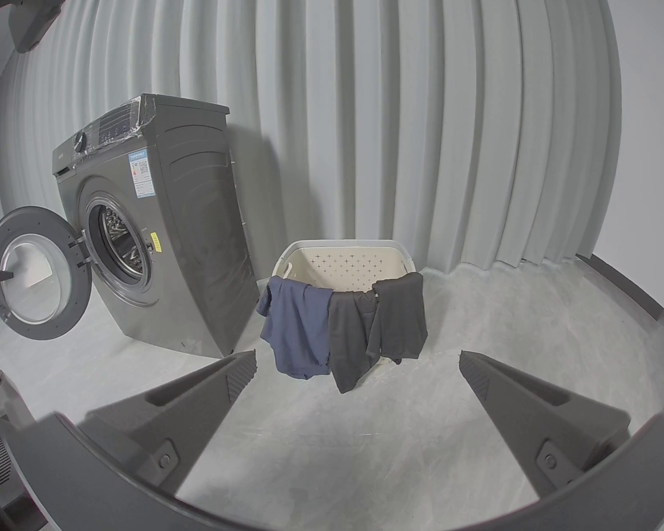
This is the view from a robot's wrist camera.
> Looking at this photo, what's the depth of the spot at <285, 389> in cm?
Around 65.6cm.
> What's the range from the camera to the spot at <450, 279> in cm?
Around 108.4cm.
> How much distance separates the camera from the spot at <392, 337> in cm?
Around 54.9cm.
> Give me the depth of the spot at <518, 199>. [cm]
Around 89.6cm.
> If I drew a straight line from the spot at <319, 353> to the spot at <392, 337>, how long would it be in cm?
Around 22.6cm.
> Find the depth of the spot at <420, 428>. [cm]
Around 50.7cm.
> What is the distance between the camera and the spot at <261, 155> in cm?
Around 90.7cm.
